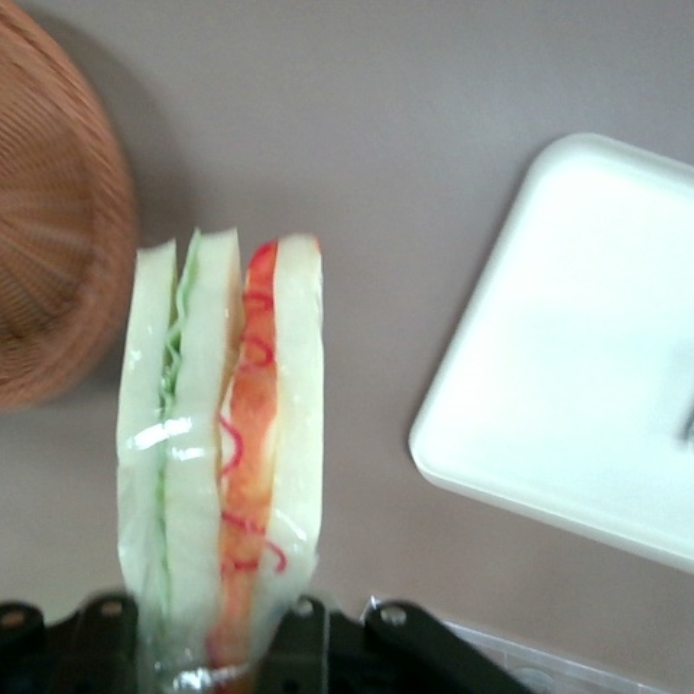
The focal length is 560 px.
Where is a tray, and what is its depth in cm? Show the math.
Location: (581, 392)
Endpoints: (567, 530), (691, 168)
Apparent span = sqrt((691 - 567)^2 + (530 - 168)^2) = 383 px
Physical span: about 27.9 cm
Depth = focal length * physical span / apparent span = 560 * 27.9 / 383 = 40.8 cm
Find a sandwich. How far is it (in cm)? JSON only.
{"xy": [223, 450], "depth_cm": 11.3}
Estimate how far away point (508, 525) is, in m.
0.460
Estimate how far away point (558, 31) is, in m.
0.339
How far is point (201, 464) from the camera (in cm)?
11.3
